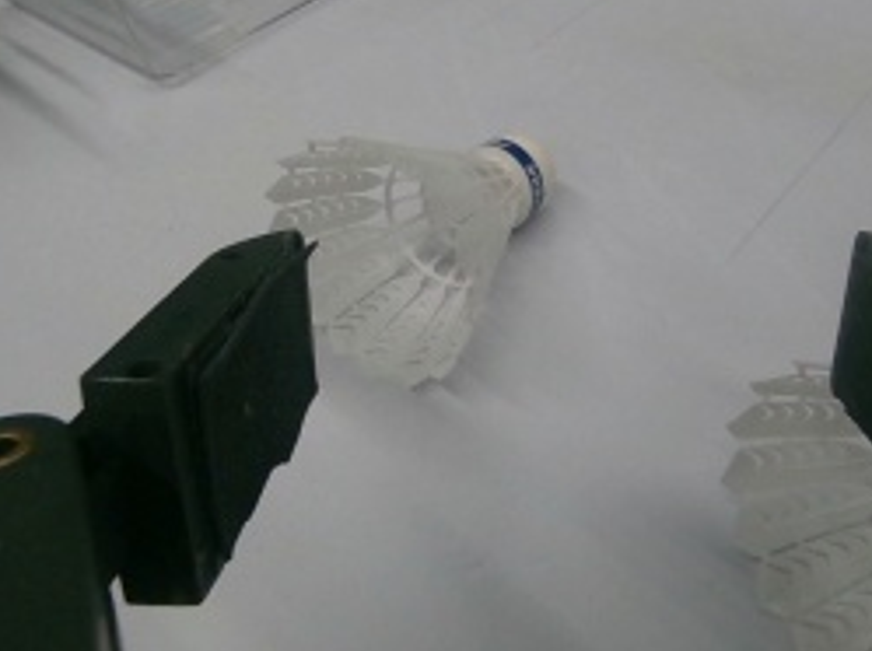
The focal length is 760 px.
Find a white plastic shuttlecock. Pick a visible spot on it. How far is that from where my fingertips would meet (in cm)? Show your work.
Where the fingertips would meet: at (573, 303), depth ≈ 11.2 cm
White plastic shuttlecock: at (474, 190), depth ≈ 18.9 cm
Ahead = object depth − fingertip depth = 18.9 − 11.2 = 7.7 cm
Right of the fingertips ≈ -1.8 cm
Down from the fingertips ≈ -2.3 cm
Total distance = √(ahead² + right² + down²) = √(7.7² + (-1.8)² + (-2.3)²) = 8.2 cm
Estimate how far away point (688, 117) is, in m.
0.261
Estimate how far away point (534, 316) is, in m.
0.204
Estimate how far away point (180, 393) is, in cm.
6.7
